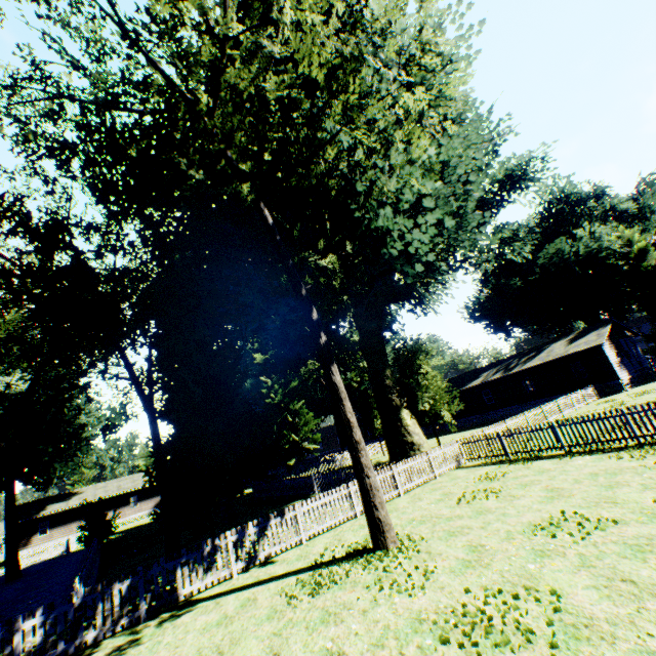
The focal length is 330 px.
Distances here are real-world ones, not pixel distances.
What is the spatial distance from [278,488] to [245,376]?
9934 mm

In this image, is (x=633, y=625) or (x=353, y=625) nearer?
(x=633, y=625)

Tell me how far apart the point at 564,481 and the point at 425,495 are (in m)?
5.07

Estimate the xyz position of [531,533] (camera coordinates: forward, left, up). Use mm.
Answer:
(7266, -4507, -4552)

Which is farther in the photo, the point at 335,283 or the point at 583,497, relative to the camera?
the point at 335,283

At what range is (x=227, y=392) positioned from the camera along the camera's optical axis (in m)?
27.6

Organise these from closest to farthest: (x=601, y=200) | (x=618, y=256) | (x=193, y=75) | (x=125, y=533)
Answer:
(x=193, y=75) → (x=125, y=533) → (x=618, y=256) → (x=601, y=200)

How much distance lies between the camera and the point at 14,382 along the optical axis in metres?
35.4

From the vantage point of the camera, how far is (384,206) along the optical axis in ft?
45.6

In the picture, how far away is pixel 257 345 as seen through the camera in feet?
181

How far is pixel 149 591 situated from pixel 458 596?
8461 mm

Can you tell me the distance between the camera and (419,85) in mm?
22031

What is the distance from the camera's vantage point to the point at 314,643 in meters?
5.61

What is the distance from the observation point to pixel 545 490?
9.74 metres

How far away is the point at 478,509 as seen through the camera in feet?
32.1

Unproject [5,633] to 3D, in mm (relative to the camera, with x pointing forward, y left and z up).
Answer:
(7590, 7459, -7080)

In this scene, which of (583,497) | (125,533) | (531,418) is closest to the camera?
(583,497)

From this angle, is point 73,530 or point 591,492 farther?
point 73,530

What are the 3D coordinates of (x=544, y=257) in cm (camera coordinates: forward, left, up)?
(4325, -2859, 926)

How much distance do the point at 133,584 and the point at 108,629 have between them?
0.96 meters

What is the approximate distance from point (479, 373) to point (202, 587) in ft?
131

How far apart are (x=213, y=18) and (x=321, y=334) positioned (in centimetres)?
878

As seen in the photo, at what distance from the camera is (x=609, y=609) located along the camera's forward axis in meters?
4.41
